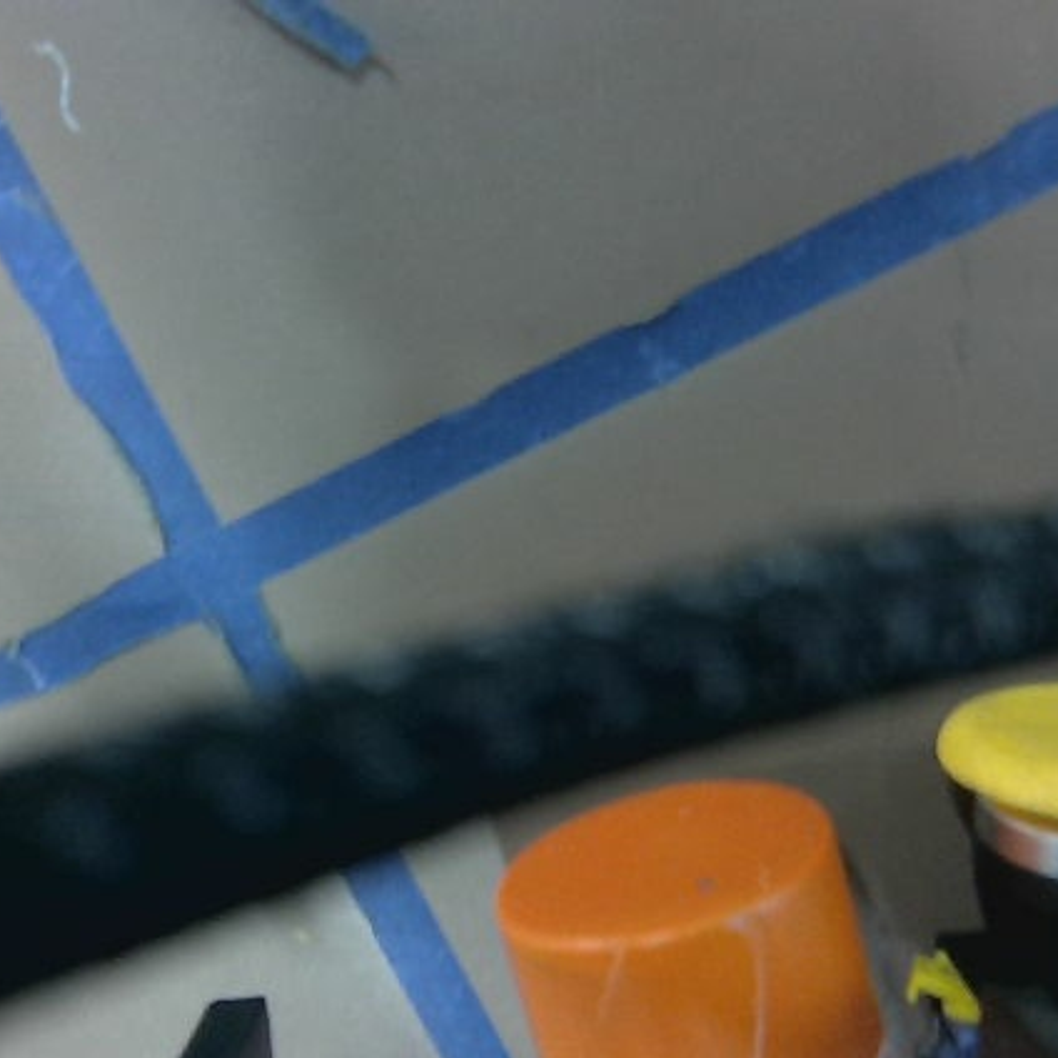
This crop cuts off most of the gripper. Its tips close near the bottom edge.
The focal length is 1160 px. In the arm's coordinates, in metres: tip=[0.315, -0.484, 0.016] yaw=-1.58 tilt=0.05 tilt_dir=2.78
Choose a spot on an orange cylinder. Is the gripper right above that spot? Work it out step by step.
Orange cylinder: at (682, 936)
Going straight down, the gripper lands at: (615, 1018)
Error right in the image ~ 0.007 m
Error up in the image ~ 0.022 m
Image right, in the arm's axes = (cos(yaw), sin(yaw)) = (cos(-1.58), sin(-1.58)) = (-0.009, -1.000)
Image up, in the arm's axes = (-sin(yaw), cos(yaw)) = (1.000, -0.009)
Move = error right * image right + error up * image up = 0.007 * (-0.009, -1.000) + 0.022 * (1.000, -0.009) = (0.022, -0.007) m
Target = tip + move = (0.315, -0.484) + (0.022, -0.007) = (0.337, -0.491) m
Distance to move = sqrt(0.022**2 + (-0.007)**2) = 0.023 m
Lined up (within 0.02 m)? 0.023 >= 0.02, so no
